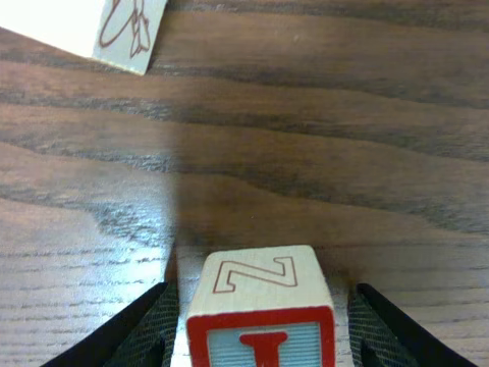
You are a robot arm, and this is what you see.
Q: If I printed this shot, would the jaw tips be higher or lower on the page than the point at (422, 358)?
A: higher
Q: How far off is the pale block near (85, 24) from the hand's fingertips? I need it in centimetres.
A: 7.8 cm
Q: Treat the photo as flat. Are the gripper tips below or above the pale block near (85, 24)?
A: below
